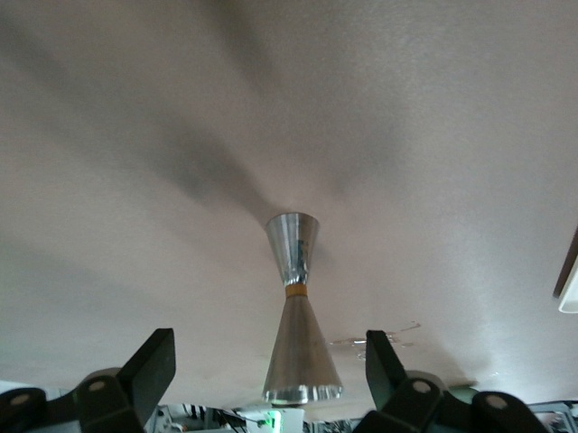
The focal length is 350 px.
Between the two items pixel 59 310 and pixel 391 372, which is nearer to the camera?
pixel 391 372

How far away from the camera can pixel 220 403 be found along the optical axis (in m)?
1.043

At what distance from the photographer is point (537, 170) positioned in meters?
0.220

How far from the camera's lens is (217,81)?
0.520ft

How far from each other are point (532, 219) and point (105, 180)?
304 millimetres

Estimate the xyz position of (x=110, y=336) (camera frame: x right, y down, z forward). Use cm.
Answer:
(-24.0, 15.5, 46.0)

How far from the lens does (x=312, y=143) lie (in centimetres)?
19.3

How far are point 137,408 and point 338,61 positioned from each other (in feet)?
0.518

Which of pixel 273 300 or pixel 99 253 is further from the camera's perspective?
pixel 273 300

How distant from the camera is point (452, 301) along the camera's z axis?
0.409 meters

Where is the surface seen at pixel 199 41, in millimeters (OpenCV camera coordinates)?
(-38, -74, 142)

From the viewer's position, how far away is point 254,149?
7.67 inches

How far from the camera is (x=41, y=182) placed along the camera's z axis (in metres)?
0.208

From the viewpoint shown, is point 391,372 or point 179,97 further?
point 179,97

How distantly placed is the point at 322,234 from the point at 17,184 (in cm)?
20.2

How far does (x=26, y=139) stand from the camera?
0.593 ft

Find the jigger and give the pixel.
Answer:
(299, 311)

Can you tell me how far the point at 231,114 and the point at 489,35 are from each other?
4.68 inches
